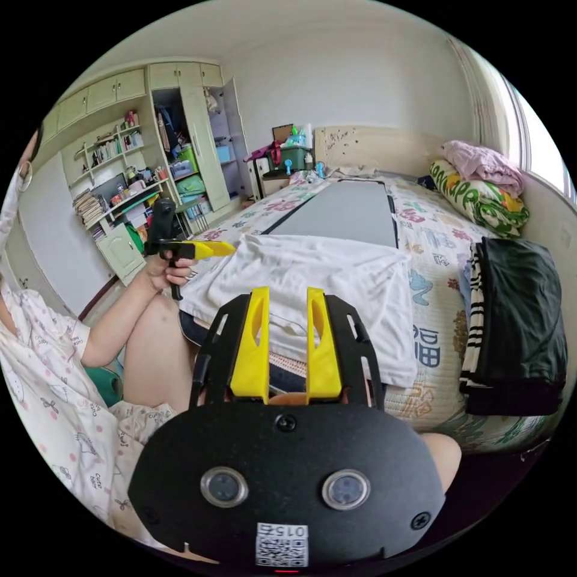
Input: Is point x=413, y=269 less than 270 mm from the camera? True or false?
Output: false
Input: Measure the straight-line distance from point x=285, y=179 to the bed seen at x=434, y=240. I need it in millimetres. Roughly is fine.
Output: around 2483 mm
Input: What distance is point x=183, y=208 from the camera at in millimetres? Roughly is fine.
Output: around 2238 mm
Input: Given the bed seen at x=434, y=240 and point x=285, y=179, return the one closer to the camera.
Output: the bed seen at x=434, y=240
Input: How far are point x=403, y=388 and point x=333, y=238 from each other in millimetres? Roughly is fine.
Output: around 610 mm
